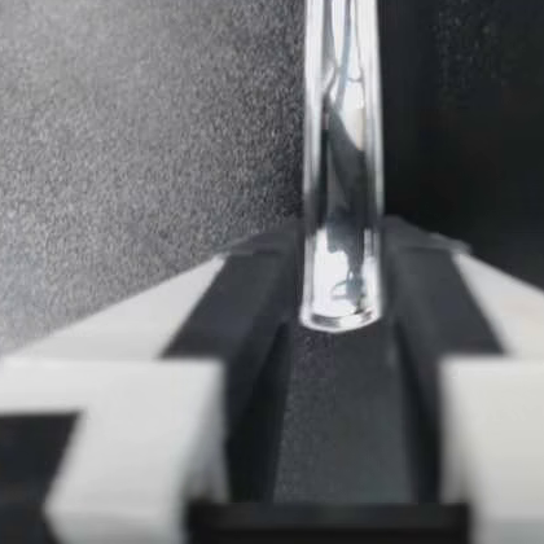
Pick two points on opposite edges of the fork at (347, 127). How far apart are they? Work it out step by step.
Real size: about 1.4 cm
Edge pixels: (305, 127), (381, 127)
Apparent size = 381 - 305 = 76 px
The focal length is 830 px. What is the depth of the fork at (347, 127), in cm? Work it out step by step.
Depth = focal length * real size / apparent size = 830 * 1.4 / 76 = 15.3 cm
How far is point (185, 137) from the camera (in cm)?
16.2
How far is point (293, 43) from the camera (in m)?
0.152
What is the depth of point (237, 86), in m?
0.156
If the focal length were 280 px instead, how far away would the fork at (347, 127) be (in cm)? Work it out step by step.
Depth = focal length * real size / apparent size = 280 * 1.4 / 76 = 5.2 cm
